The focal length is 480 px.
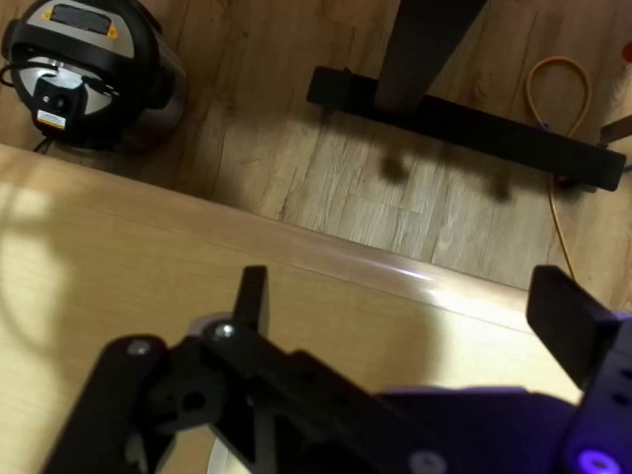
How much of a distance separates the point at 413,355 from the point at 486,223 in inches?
32.12

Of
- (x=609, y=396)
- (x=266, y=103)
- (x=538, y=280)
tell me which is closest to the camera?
(x=609, y=396)

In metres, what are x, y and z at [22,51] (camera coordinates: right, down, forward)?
(-0.527, -0.333, 0.864)

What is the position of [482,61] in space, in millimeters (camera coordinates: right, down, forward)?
(373, -394, 1089)

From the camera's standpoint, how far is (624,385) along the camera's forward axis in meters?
0.090

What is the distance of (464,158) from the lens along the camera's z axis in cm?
107.0

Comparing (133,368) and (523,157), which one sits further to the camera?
(523,157)

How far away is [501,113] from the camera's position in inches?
42.76

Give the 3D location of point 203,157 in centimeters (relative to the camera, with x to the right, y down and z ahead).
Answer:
(-25.6, -18.0, 109.2)

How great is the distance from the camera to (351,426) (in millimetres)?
78

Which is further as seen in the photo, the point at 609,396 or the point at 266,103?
the point at 266,103

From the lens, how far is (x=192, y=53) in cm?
109.5

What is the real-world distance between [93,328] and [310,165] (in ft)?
2.619

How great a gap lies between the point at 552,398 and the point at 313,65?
42.37 inches

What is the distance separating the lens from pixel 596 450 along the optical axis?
72 millimetres

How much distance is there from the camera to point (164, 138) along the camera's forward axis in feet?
3.548

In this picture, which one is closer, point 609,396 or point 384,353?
point 609,396

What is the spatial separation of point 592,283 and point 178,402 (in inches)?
45.06

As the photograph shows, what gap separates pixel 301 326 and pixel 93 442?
24.7 centimetres

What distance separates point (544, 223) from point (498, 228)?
0.328 ft

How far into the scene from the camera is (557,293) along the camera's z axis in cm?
14.4

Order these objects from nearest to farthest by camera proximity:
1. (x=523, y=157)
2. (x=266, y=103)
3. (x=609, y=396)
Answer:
(x=609, y=396) < (x=523, y=157) < (x=266, y=103)

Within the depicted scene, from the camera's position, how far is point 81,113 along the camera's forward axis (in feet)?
2.863
